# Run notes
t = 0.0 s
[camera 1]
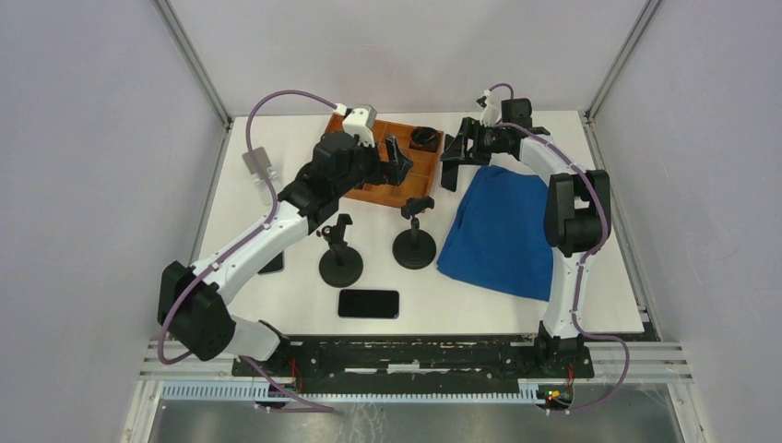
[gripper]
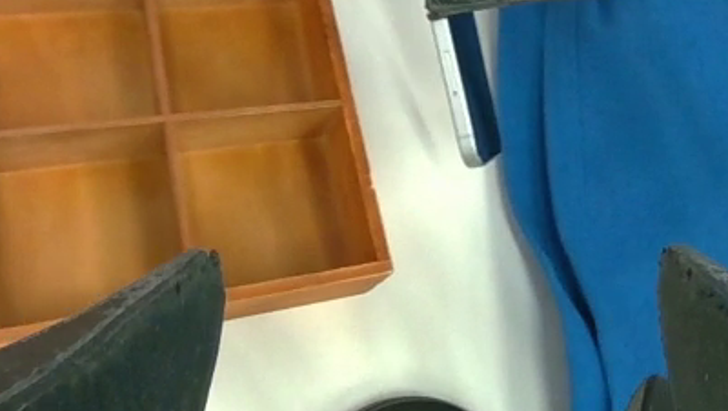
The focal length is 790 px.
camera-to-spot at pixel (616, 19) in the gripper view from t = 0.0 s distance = 45.2 cm.
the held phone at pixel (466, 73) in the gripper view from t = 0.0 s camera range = 33.6 cm.
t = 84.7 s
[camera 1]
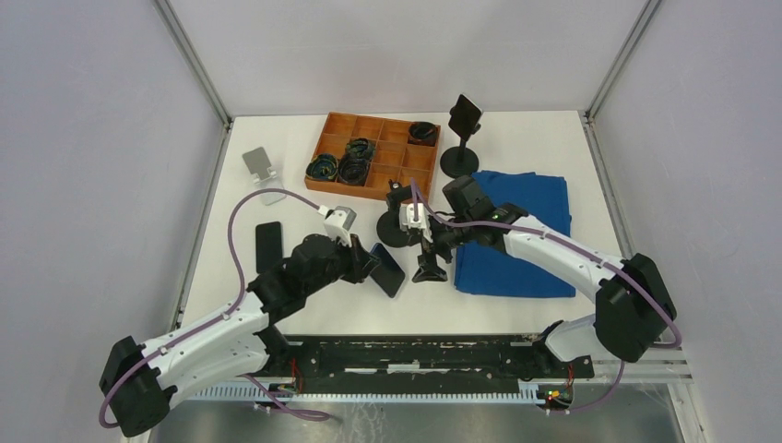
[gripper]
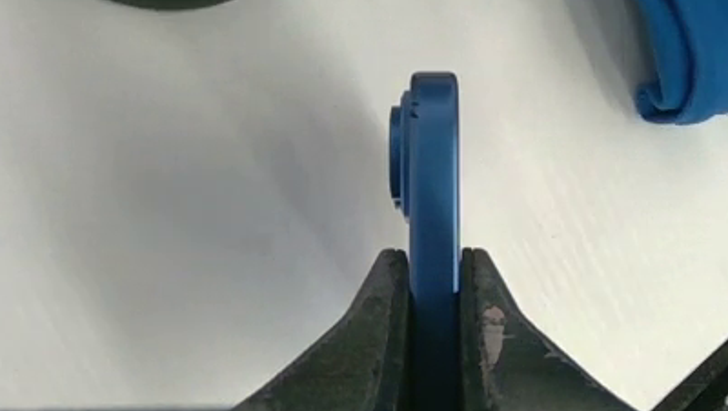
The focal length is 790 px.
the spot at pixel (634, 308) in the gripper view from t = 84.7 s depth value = 32.9 cm.
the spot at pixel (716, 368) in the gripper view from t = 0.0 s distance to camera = 11.2 cm.
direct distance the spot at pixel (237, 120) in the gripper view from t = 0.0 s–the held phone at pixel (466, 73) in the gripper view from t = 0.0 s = 11.5 cm.
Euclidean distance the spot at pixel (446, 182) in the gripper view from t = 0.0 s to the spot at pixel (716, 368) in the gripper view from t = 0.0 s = 33.5 cm.
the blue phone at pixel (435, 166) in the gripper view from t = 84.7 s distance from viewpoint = 12.0 cm.
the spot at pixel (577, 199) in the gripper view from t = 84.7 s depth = 32.5 cm.
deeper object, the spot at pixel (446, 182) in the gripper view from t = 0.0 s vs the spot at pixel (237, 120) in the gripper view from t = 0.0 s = The spot at pixel (446, 182) in the gripper view from t = 0.0 s.
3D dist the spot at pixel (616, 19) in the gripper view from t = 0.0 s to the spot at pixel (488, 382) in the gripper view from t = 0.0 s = 22.4 cm.
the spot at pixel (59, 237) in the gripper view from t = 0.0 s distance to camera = 38.0 cm.
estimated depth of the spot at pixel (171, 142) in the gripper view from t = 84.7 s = 26.9 cm.
